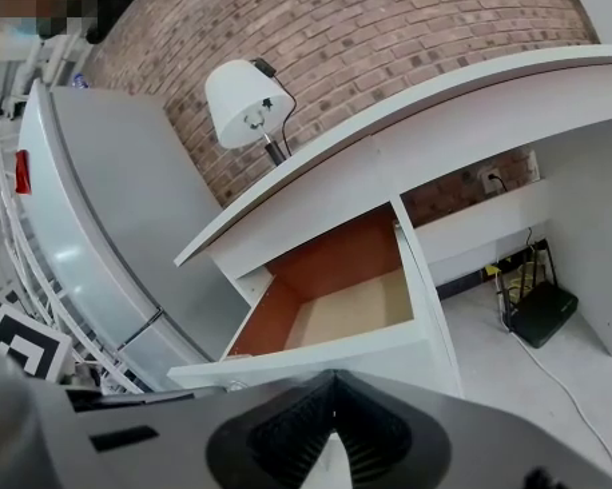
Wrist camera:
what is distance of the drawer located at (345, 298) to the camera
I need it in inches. Around 15.1 inches.
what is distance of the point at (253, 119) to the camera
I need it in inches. Around 20.0 inches.
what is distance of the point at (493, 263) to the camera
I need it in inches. Around 26.3 inches.
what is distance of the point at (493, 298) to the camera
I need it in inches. Around 24.0 inches.
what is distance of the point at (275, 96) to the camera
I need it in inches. Around 16.8 inches.
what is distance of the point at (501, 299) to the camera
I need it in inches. Around 22.1 inches.
